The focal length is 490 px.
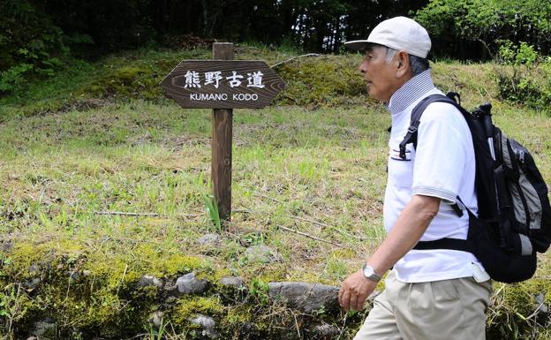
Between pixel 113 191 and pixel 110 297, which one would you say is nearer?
pixel 110 297

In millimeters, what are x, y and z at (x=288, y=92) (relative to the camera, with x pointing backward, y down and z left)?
(-9805, -1539, -254)

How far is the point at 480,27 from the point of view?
12.5 m

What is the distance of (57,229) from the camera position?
3.45m

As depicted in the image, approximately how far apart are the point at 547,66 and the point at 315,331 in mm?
7832

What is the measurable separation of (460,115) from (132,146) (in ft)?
16.9

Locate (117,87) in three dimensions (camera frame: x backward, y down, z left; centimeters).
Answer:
(-959, -159, 305)

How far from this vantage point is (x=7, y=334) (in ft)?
9.59

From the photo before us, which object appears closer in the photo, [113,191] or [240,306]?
[240,306]

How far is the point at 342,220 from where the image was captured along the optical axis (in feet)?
12.8

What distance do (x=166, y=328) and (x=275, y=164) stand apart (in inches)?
97.0

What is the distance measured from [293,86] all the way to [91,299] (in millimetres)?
7535

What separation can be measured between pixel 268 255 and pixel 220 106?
110 centimetres

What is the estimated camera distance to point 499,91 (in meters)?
10.2

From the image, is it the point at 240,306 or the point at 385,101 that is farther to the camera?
the point at 240,306

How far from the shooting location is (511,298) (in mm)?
2963

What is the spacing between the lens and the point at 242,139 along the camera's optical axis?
6488 millimetres

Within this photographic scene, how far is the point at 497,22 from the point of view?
11758 millimetres

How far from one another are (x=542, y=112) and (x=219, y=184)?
7.80 meters

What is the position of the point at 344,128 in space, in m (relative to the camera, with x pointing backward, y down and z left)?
(-7.34, -0.62, -1.03)

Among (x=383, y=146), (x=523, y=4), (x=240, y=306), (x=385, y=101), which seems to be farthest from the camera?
(x=523, y=4)

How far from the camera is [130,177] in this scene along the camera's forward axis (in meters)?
4.64

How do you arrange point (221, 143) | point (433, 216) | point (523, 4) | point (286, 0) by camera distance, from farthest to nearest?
point (286, 0), point (523, 4), point (221, 143), point (433, 216)
